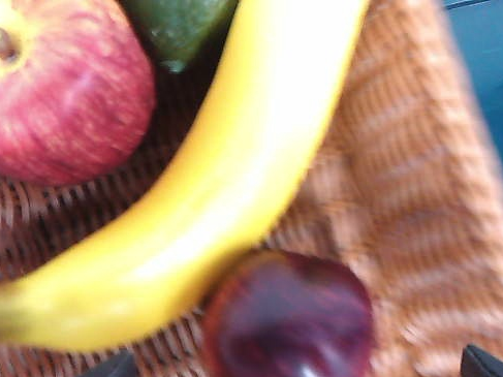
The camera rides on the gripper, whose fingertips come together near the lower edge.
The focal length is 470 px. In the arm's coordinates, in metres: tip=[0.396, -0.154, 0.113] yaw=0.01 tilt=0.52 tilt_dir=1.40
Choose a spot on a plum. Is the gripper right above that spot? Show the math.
Plum: pixel (287, 337)
Spot straight below the gripper: (299, 357)
Offset right in the picture ~ -0.004 m
Offset up in the picture ~ 0.005 m
Picture right, in the arm's axes = (cos(yaw), sin(yaw)) = (cos(0.01), sin(0.01)) = (1.000, 0.010)
Picture up, in the arm's axes = (-sin(yaw), cos(yaw)) = (-0.010, 1.000)
Move = offset right * picture right + offset up * picture up = -0.004 * (1.000, 0.010) + 0.005 * (-0.010, 1.000) = (-0.004, 0.005) m
Target = tip + move = (0.396, -0.154) + (-0.004, 0.005) = (0.392, -0.149) m
Length of the move = sqrt((-0.004)**2 + 0.005**2) = 0.006 m
Lined up (within 0.02 m)? 0.006 < 0.02, so yes
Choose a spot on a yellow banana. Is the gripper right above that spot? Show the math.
Yellow banana: pixel (198, 195)
Spot straight below the gripper: (299, 357)
Offset right in the picture ~ -0.032 m
Offset up in the picture ~ 0.051 m
Picture right, in the arm's axes = (cos(yaw), sin(yaw)) = (cos(0.01), sin(0.01)) = (1.000, 0.010)
Picture up, in the arm's axes = (-sin(yaw), cos(yaw)) = (-0.010, 1.000)
Move = offset right * picture right + offset up * picture up = -0.032 * (1.000, 0.010) + 0.051 * (-0.010, 1.000) = (-0.033, 0.051) m
Target = tip + move = (0.396, -0.154) + (-0.033, 0.051) = (0.363, -0.103) m
Length of the move = sqrt((-0.033)**2 + 0.051**2) = 0.061 m
Lined up (within 0.02 m)? 0.061 >= 0.02, so no
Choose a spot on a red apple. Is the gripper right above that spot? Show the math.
Red apple: pixel (56, 94)
Spot straight below the gripper: (299, 357)
Offset right in the picture ~ -0.069 m
Offset up in the picture ~ 0.073 m
Picture right, in the arm's axes = (cos(yaw), sin(yaw)) = (cos(0.01), sin(0.01)) = (1.000, 0.010)
Picture up, in the arm's axes = (-sin(yaw), cos(yaw)) = (-0.010, 1.000)
Move = offset right * picture right + offset up * picture up = -0.069 * (1.000, 0.010) + 0.073 * (-0.010, 1.000) = (-0.070, 0.072) m
Target = tip + move = (0.396, -0.154) + (-0.070, 0.072) = (0.326, -0.082) m
Length of the move = sqrt((-0.070)**2 + 0.072**2) = 0.100 m
Lined up (within 0.02 m)? 0.100 >= 0.02, so no
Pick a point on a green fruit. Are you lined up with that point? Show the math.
Green fruit: pixel (174, 26)
Spot straight below the gripper: (299, 357)
Offset right in the picture ~ -0.042 m
Offset up in the picture ~ 0.110 m
Picture right, in the arm's axes = (cos(yaw), sin(yaw)) = (cos(0.01), sin(0.01)) = (1.000, 0.010)
Picture up, in the arm's axes = (-sin(yaw), cos(yaw)) = (-0.010, 1.000)
Move = offset right * picture right + offset up * picture up = -0.042 * (1.000, 0.010) + 0.110 * (-0.010, 1.000) = (-0.043, 0.110) m
Target = tip + move = (0.396, -0.154) + (-0.043, 0.110) = (0.353, -0.044) m
Length of the move = sqrt((-0.043)**2 + 0.110**2) = 0.118 m
Lined up (within 0.02 m)? 0.118 >= 0.02, so no
